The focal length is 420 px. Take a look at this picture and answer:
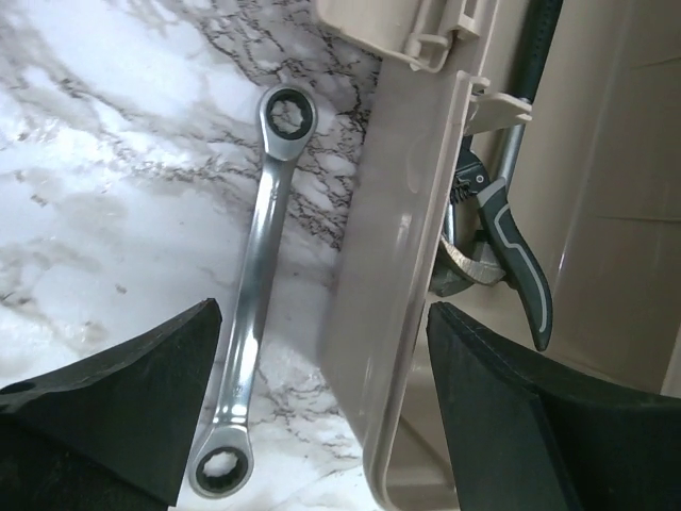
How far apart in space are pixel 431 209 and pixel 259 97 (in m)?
0.125

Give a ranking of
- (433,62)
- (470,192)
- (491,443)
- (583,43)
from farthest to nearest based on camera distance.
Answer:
(583,43), (470,192), (433,62), (491,443)

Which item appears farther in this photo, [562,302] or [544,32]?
[562,302]

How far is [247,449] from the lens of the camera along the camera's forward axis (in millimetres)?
240

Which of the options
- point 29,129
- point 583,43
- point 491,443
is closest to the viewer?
point 491,443

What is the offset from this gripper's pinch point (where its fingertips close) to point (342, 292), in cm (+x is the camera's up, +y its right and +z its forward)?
(0.1, 0.6, 8.9)

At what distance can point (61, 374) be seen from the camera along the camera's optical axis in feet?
0.277

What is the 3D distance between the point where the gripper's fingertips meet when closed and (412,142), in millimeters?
81

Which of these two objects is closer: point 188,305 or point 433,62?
point 433,62

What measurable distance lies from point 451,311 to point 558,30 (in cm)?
25.6

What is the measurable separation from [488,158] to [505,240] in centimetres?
5.7

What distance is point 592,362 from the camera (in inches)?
11.02

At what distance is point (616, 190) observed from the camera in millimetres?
283

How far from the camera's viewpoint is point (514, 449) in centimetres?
7.6

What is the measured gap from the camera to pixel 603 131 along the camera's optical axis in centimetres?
29.9

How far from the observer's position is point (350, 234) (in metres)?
0.239

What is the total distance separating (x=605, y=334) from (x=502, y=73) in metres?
0.187

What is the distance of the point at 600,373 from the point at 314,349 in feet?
0.623

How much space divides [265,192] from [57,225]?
0.099 meters

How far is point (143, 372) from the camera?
0.090 m

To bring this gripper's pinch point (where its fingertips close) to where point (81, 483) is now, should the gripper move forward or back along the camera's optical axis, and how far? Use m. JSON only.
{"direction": "back", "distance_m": 0.079}

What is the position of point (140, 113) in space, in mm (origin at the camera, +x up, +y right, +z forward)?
(71, -98, 201)

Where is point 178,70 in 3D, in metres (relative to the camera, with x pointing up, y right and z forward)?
(0.094, -0.082, 0.204)

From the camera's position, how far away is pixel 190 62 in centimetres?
20.6

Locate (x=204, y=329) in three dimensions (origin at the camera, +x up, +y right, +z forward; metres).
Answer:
(-0.022, -0.044, 0.131)

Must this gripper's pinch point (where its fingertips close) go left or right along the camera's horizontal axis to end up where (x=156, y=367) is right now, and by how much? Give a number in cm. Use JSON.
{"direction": "left", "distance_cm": 3.7}
